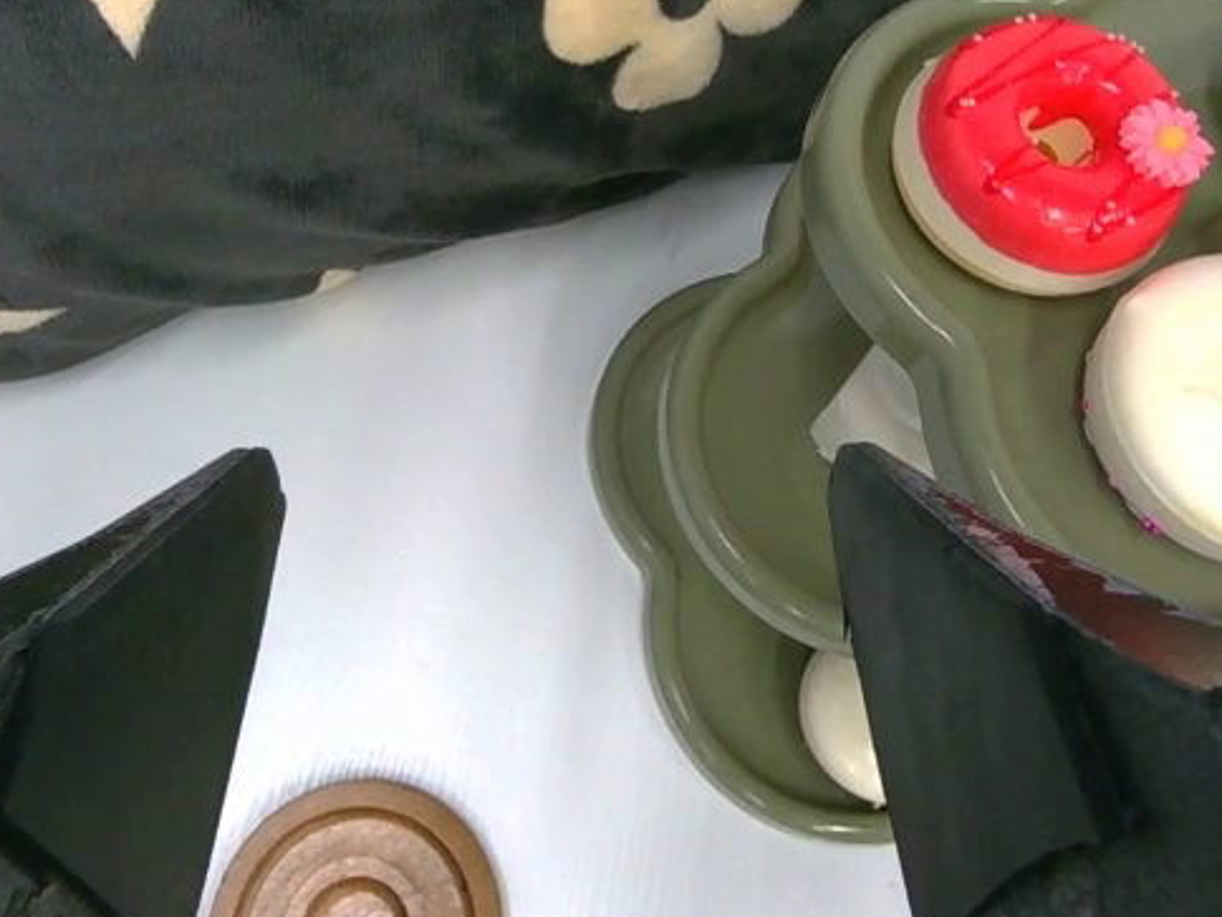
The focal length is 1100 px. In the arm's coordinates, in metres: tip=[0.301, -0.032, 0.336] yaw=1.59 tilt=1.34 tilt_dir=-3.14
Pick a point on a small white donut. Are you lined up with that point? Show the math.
Small white donut: at (836, 721)
Where the gripper would land if it went straight down: (528, 735)
Error right in the image ≈ 0.116 m
Error up in the image ≈ 0.000 m
Image right, in the arm's axes = (cos(yaw), sin(yaw)) = (cos(1.59), sin(1.59)) = (-0.019, 1.000)
Image up, in the arm's axes = (-sin(yaw), cos(yaw)) = (-1.000, -0.019)
Move = error right × image right + error up × image up = 0.116 × (-0.019, 1.000) + 0.000 × (-1.000, -0.019) = (-0.002, 0.116) m
Target = tip + move = (0.301, -0.032) + (-0.002, 0.116) = (0.299, 0.084) m
Distance to move = √((-0.002)² + 0.116²) = 0.116 m
Lined up (within 0.02 m)? 0.116 ≥ 0.02, so no
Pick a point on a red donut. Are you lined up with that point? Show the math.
Red donut: at (1051, 221)
Where the gripper would land if it went straight down: (528, 735)
Error right in the image ≈ 0.110 m
Error up in the image ≈ 0.076 m
Image right, in the arm's axes = (cos(yaw), sin(yaw)) = (cos(1.59), sin(1.59)) = (-0.019, 1.000)
Image up, in the arm's axes = (-sin(yaw), cos(yaw)) = (-1.000, -0.019)
Move = error right × image right + error up × image up = 0.110 × (-0.019, 1.000) + 0.076 × (-1.000, -0.019) = (-0.078, 0.109) m
Target = tip + move = (0.301, -0.032) + (-0.078, 0.109) = (0.223, 0.077) m
Distance to move = √((-0.078)² + 0.109²) = 0.134 m
Lined up (within 0.02 m)? 0.134 ≥ 0.02, so no
